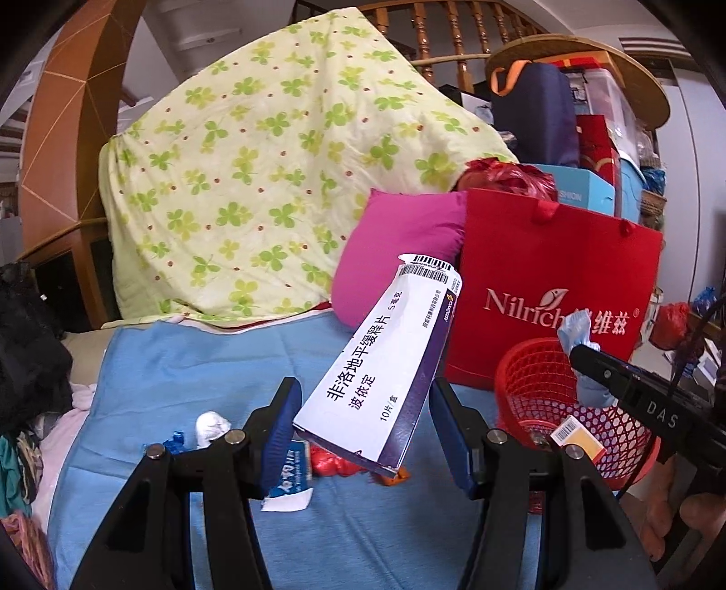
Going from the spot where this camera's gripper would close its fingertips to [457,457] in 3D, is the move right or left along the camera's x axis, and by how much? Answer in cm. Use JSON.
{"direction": "right", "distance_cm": 3.1}

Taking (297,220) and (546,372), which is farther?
(297,220)

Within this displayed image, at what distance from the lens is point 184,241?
82.2 cm

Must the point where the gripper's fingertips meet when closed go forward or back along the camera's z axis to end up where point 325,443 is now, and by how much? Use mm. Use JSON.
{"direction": "back", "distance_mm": 34}

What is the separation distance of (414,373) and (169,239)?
39.40 inches

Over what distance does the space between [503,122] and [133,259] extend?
1354 millimetres

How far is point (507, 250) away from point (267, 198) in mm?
870

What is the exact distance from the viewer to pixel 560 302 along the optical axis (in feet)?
1.006

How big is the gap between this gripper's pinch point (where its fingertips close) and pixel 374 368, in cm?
1.9

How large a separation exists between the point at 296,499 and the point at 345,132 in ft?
2.937

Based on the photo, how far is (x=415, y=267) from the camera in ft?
0.534

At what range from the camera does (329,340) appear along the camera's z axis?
25.93 inches

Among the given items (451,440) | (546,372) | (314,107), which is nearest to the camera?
(451,440)

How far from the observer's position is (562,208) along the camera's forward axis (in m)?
0.255

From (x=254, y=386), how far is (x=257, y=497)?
47.0 centimetres

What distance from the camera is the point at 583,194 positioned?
451mm

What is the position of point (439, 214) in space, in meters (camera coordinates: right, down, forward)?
(0.150, -0.188, 0.504)

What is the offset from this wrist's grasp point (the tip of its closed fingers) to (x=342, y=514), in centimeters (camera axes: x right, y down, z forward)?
(-2.2, 19.6, 12.4)

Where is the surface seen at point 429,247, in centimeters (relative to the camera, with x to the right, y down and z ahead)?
(12.6, -12.1, 50.7)

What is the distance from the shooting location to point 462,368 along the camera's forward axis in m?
0.446

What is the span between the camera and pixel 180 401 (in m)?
0.443

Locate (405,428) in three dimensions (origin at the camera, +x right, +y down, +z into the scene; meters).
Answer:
(0.016, 0.044, 0.098)

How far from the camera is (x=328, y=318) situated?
30.70 inches

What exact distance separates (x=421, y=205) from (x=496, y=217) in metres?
0.258

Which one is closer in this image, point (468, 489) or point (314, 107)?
point (468, 489)

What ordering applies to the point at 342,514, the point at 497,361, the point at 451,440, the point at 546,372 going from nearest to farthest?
the point at 451,440
the point at 342,514
the point at 546,372
the point at 497,361
